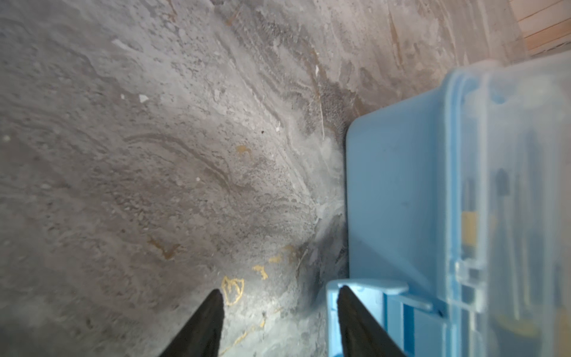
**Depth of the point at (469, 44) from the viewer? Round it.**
29 cm

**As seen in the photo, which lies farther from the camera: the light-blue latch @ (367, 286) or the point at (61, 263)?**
The light-blue latch @ (367, 286)

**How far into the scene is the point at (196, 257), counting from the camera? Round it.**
11 cm

